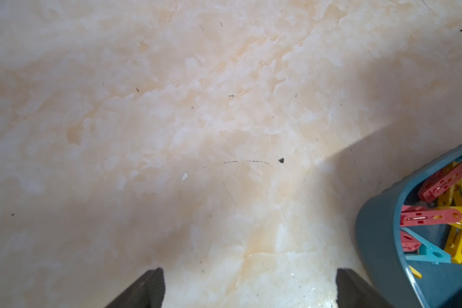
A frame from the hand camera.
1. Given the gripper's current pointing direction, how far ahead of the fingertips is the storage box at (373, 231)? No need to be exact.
That'd be 0.06 m.
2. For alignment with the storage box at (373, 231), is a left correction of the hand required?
No
